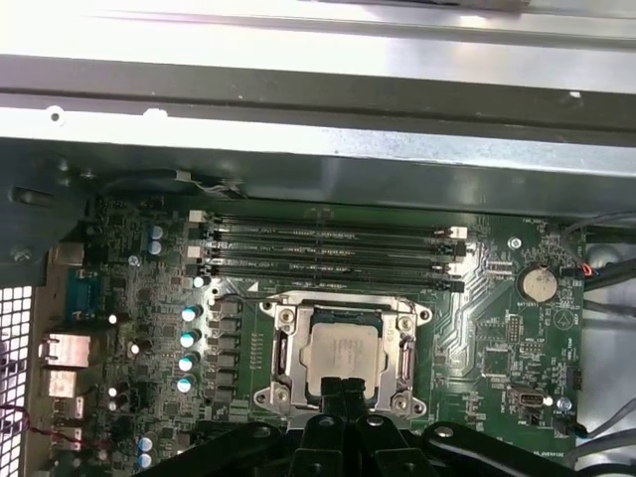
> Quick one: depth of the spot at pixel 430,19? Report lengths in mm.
265 mm
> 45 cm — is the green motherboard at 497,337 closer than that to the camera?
yes
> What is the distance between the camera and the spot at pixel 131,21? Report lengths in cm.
26.2 cm
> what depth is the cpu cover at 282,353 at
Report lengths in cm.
23.1 cm
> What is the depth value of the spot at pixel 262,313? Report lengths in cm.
23.6 cm
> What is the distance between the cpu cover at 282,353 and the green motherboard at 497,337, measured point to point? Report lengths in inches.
5.1 in
